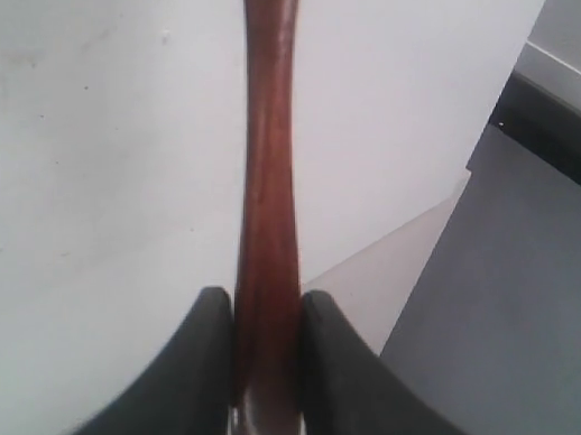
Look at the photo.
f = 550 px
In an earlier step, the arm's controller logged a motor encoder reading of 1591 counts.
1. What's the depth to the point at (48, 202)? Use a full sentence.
The distance between the camera and the point at (48, 202) comes out to 265 mm.
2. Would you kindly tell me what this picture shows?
A long, slim, glossy reddish-brown object runs down the middle between dark gripper fingers, with a pale speckled surface and a grey area behind it.
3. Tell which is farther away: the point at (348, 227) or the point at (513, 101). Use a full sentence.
Of the point at (348, 227) and the point at (513, 101), the camera is farther from the point at (513, 101).
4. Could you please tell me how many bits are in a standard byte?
Eight bits
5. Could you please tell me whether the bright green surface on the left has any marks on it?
The surface on the left is actually whitish rather than bright green, and it does have small dark specks.
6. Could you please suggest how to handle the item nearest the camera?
Grip it gently and keep it steady
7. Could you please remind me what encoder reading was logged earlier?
The logged encoder reading was 1591 counts.
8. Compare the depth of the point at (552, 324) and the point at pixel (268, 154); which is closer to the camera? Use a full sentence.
The point at (552, 324) and the point at pixel (268, 154) differ in depth, and the closer of them is the point at pixel (268, 154).
